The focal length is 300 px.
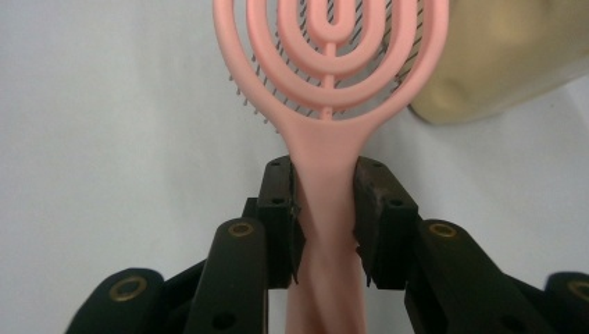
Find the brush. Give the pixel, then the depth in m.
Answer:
[331,63], 0.086 m

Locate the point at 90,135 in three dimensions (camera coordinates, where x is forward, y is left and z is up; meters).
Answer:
(0.147, 0.100, 0.015)

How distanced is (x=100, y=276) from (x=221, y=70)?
11.8 cm

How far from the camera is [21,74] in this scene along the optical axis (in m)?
0.148

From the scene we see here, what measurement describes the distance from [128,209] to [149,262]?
27 mm

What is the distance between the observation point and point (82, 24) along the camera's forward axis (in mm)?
159

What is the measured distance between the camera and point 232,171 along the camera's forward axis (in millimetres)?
156

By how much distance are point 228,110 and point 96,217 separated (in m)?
0.082

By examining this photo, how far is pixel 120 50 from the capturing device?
0.525 feet

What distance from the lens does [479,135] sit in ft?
0.629

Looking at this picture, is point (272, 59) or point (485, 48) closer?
point (272, 59)

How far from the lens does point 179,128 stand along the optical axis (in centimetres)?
15.6

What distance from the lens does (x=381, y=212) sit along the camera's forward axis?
73 mm

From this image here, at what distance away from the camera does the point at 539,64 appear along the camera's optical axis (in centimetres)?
11.5

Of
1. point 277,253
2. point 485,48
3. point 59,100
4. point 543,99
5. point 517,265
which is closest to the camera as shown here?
point 277,253

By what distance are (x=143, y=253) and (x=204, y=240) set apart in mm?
28

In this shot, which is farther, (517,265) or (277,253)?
(517,265)

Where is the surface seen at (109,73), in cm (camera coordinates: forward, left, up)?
(15.6, 9.6, 4.9)
